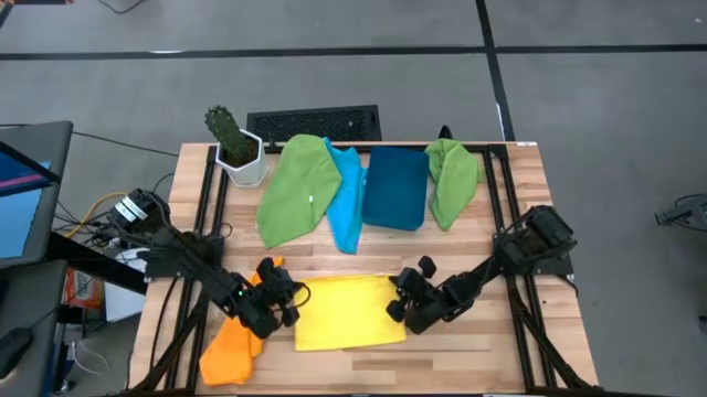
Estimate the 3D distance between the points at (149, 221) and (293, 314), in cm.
38.4
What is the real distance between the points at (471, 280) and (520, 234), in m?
0.236
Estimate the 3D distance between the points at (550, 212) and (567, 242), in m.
0.061
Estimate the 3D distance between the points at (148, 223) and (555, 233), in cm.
78.6
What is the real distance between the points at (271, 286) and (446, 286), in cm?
41.7
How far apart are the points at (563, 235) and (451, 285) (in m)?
0.260
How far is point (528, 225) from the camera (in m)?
0.685
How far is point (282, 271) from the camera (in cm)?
85.4
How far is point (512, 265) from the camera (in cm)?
67.3
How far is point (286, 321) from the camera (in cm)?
86.3
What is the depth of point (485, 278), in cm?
73.1
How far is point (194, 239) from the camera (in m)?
0.890
